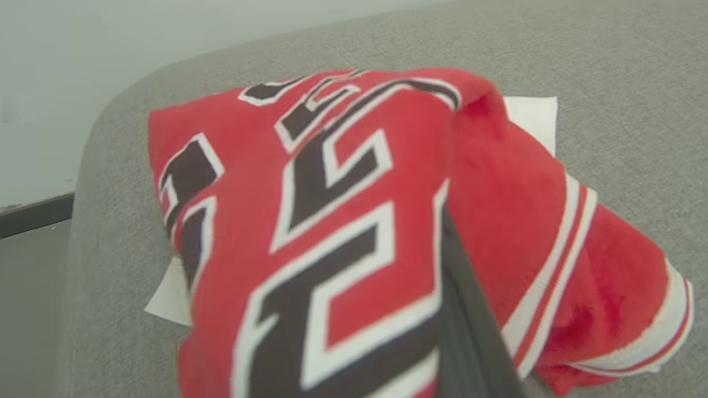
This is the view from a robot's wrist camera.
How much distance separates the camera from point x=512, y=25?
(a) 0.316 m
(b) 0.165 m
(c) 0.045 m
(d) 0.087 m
(a)
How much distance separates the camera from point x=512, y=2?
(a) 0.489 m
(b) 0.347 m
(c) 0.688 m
(b)
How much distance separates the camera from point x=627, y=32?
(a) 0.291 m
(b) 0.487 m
(a)
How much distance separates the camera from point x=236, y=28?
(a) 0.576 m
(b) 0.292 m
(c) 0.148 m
(a)
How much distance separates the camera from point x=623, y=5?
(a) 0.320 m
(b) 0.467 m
(a)
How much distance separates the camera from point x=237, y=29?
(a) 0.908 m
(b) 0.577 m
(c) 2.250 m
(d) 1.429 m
(b)
